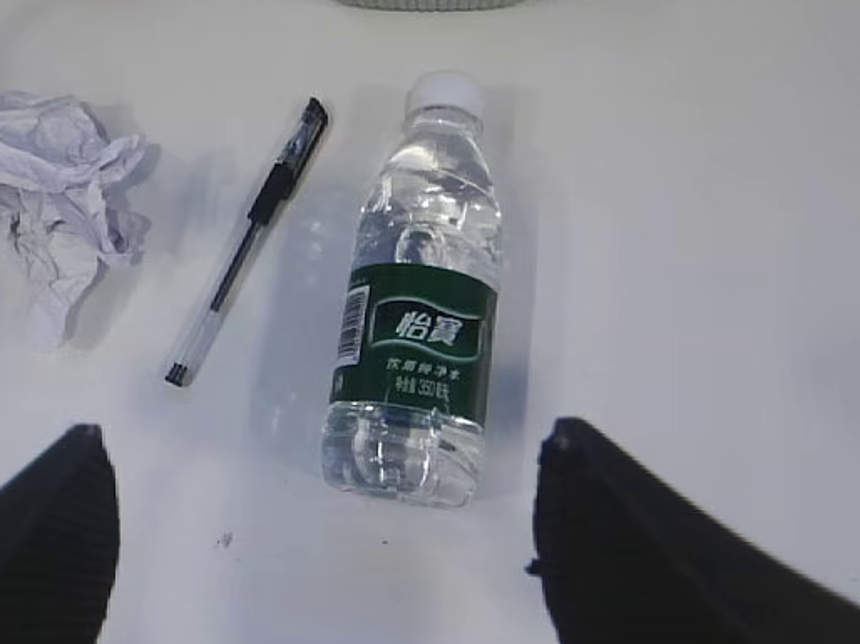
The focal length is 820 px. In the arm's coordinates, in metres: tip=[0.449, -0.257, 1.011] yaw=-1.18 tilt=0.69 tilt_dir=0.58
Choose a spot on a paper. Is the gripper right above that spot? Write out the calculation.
Paper: pixel (56, 198)
Where the gripper would land: (384, 467)
Gap right in the picture ≈ -0.138 m
Gap up in the picture ≈ 0.113 m
Picture right, in the arm's axes = (cos(yaw), sin(yaw)) = (cos(-1.18), sin(-1.18)) = (0.381, -0.925)
Picture up, in the arm's axes = (-sin(yaw), cos(yaw)) = (0.925, 0.381)
Move = gap right × picture right + gap up × picture up = -0.138 × (0.381, -0.925) + 0.113 × (0.925, 0.381) = (0.052, 0.171) m
New position = tip + move = (0.449, -0.257) + (0.052, 0.171) = (0.501, -0.086) m
Length of the move = √(0.052² + 0.171²) = 0.179 m
Lined up (within 0.02 m)? 0.179 ≥ 0.02, so no
